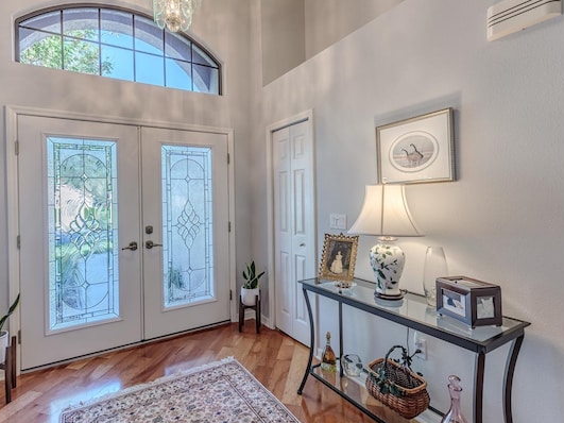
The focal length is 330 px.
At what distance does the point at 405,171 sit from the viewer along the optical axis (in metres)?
1.99

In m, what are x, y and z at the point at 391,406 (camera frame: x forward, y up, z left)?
(1.74, -1.04, -0.59)

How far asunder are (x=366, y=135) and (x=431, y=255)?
3.19 ft

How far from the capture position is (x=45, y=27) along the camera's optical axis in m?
2.79

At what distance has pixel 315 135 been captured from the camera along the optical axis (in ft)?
8.90

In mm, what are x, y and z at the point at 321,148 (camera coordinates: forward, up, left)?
(2658, 520, -324)

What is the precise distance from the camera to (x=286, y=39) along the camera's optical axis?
3.67 metres

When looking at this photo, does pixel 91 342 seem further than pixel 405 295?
Yes

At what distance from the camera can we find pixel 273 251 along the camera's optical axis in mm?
3339

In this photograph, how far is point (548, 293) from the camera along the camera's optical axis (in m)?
1.41

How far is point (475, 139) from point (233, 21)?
3.00 m

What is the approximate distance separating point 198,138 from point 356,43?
1.77 meters

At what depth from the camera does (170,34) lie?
336cm

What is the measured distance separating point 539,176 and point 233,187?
2.67m

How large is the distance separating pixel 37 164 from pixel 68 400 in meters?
1.76

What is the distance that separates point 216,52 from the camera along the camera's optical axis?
11.5 ft

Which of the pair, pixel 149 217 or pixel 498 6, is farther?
pixel 149 217

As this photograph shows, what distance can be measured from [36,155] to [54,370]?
5.59 ft

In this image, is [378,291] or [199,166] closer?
[378,291]

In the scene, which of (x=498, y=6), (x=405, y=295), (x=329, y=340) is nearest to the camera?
(x=498, y=6)

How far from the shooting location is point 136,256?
3.03 metres

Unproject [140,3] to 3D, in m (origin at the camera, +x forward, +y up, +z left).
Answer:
(3.10, 1.97, 1.34)

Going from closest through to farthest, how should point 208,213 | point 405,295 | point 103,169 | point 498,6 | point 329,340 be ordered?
1. point 498,6
2. point 405,295
3. point 329,340
4. point 103,169
5. point 208,213
